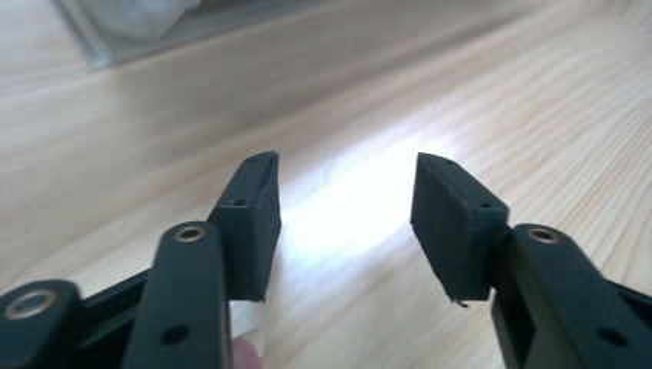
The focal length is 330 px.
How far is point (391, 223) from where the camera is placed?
0.13 metres

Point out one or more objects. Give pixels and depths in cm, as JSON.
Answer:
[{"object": "organizer", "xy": [145, 29], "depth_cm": 14.5}]

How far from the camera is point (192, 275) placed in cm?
6.0

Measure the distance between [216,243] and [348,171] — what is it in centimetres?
8.1

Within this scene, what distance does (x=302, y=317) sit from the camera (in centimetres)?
11.1

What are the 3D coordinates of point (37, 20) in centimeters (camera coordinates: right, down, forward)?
(-14.4, -8.2, 16.7)

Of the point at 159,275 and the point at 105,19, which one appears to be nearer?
the point at 159,275

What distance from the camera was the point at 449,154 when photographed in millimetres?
151

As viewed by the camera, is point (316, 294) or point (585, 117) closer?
point (316, 294)

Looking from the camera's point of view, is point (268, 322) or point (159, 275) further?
point (268, 322)

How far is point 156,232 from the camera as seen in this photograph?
0.12m

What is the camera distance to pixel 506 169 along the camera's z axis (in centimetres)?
14.9

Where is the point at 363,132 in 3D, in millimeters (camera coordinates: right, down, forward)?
(18, -23, 152)

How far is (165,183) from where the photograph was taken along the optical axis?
0.13 meters

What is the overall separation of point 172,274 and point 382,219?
0.09 m

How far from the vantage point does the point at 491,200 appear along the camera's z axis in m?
0.08

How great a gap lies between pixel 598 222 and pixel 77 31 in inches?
9.17

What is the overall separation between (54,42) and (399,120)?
0.561 ft
